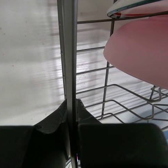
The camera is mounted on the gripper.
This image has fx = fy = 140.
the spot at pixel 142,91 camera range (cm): 28.1
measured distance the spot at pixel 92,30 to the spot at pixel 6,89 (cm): 13.0
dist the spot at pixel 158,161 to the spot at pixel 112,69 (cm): 19.8
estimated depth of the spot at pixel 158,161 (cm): 2.9
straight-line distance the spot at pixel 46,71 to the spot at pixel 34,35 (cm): 4.7
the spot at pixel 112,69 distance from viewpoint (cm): 22.1
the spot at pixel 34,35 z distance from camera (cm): 14.7
